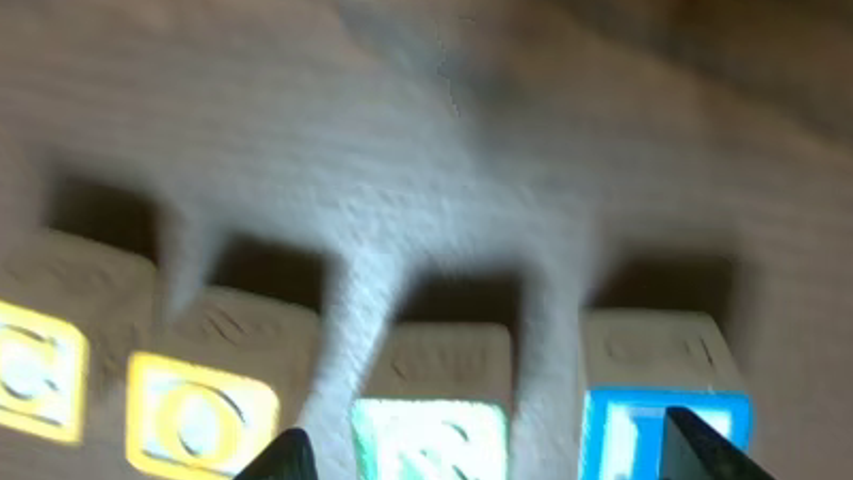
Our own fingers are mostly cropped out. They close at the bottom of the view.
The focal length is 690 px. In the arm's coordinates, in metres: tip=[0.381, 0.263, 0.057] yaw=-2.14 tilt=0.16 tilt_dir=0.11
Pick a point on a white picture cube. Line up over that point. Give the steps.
White picture cube: pixel (657, 365)
Spot straight below the gripper: (498, 294)
Offset right in the picture ~ 0.032 m
Offset up in the picture ~ -0.004 m
Picture right, in the arm's axes = (cos(yaw), sin(yaw)) = (cos(-2.14), sin(-2.14)) = (-0.539, -0.842)
Picture up, in the arm's axes = (-sin(yaw), cos(yaw)) = (0.842, -0.539)
Move = offset right * picture right + offset up * picture up = 0.032 * (-0.539, -0.842) + (-0.004) * (0.842, -0.539) = (-0.021, -0.025) m
Goal = tip + move = (0.381, 0.263) + (-0.021, -0.025) = (0.360, 0.238) m
Distance to move = sqrt((-0.021)**2 + (-0.025)**2) = 0.033 m
Lined up to begin with (within 0.02 m)? 0.033 >= 0.02, so no
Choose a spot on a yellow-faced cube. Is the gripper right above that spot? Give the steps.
Yellow-faced cube: pixel (203, 412)
Spot straight below the gripper: (498, 294)
Offset right in the picture ~ -0.056 m
Offset up in the picture ~ -0.016 m
Picture right, in the arm's axes = (cos(yaw), sin(yaw)) = (cos(-2.14), sin(-2.14)) = (-0.539, -0.842)
Picture up, in the arm's axes = (-sin(yaw), cos(yaw)) = (0.842, -0.539)
Move = offset right * picture right + offset up * picture up = -0.056 * (-0.539, -0.842) + (-0.016) * (0.842, -0.539) = (0.017, 0.056) m
Goal = tip + move = (0.381, 0.263) + (0.017, 0.056) = (0.398, 0.319) m
Distance to move = sqrt(0.017**2 + 0.056**2) = 0.059 m
Lined up (within 0.02 m)? 0.059 >= 0.02, so no
